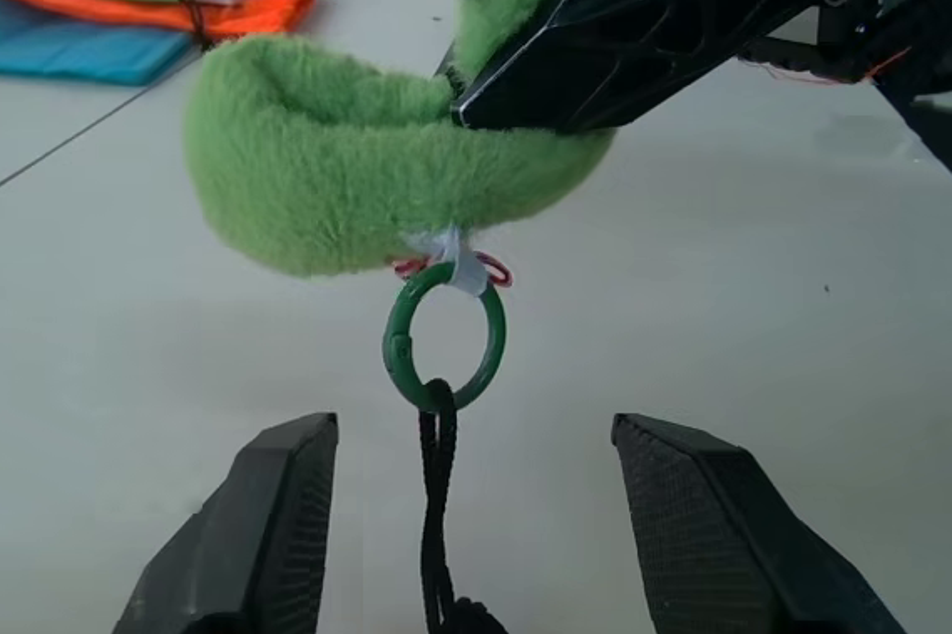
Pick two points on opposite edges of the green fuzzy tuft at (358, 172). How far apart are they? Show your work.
Real span ≈ 5.7 cm
Endpoints: (186, 127), (523, 217)
Apparent span = sqrt((523 - 186)^2 + (217 - 127)^2) = 349 px
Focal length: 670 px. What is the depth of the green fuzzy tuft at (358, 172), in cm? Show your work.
Depth = focal length * real span / apparent span = 670 * 5.7 / 349 = 10.9 cm
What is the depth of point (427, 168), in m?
0.104
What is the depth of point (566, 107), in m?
0.105
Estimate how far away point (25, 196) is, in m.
0.245
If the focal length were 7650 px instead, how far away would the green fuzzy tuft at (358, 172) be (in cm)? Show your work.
Depth = focal length * real span / apparent span = 7650 * 5.7 / 349 = 124.9 cm
